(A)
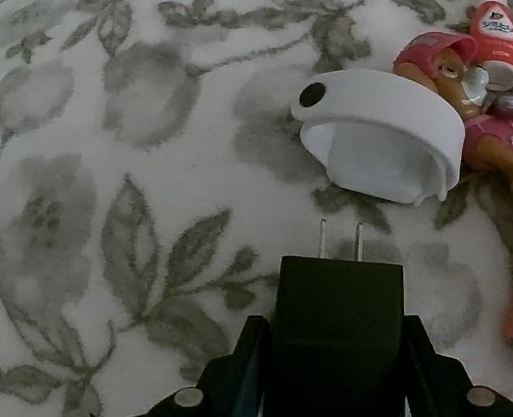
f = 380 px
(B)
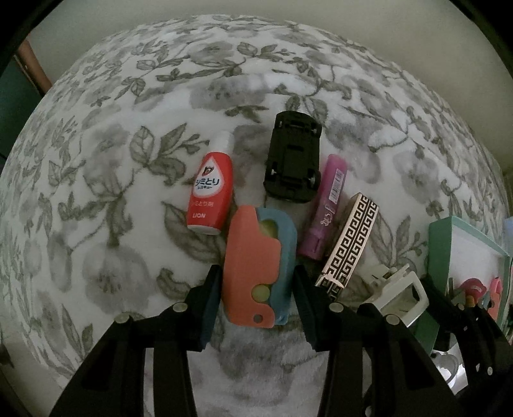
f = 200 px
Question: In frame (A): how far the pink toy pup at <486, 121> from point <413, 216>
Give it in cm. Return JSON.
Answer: {"result_cm": 5}

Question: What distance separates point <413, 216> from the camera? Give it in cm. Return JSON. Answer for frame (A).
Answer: {"result_cm": 14}

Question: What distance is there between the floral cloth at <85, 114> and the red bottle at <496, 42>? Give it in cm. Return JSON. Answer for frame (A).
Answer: {"result_cm": 20}

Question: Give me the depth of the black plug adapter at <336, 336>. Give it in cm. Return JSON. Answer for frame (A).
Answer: {"result_cm": 10}

